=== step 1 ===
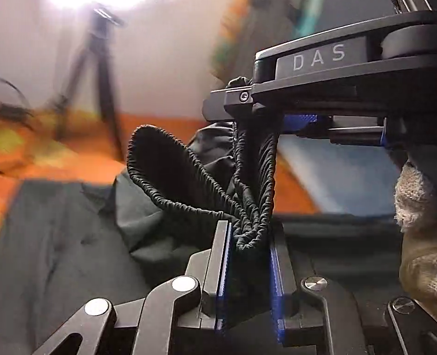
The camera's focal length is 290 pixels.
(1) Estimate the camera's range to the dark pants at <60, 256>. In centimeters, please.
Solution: about 26.0 cm
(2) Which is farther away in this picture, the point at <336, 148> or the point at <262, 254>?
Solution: the point at <336, 148>
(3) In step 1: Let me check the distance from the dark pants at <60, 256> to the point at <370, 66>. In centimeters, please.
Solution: about 31.0 cm
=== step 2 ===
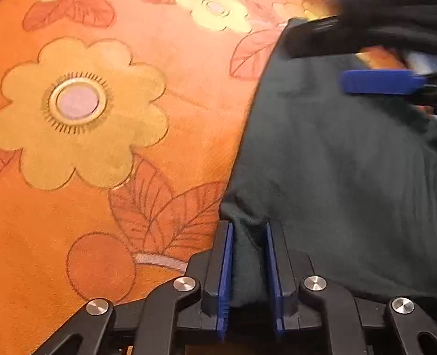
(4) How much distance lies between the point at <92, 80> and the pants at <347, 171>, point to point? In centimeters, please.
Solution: about 17.1 cm
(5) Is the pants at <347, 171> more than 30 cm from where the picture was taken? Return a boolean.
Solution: false
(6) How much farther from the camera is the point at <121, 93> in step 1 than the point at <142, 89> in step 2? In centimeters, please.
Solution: 30.9 cm
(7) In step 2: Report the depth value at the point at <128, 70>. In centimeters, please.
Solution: about 15.7 cm
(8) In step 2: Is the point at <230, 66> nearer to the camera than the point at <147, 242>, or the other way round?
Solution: the point at <147, 242>
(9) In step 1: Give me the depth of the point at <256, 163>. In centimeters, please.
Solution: about 13.0 cm
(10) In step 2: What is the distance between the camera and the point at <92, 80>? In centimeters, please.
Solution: about 14.6 cm
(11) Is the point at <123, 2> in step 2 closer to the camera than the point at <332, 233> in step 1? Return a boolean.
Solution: true
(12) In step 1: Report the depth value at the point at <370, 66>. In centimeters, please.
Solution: about 5.8 cm
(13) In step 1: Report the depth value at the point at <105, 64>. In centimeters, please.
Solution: about 32.6 cm
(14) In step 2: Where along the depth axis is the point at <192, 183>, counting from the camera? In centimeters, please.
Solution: about 14.4 cm
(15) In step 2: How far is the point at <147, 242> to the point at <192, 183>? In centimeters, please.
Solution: about 3.8 cm
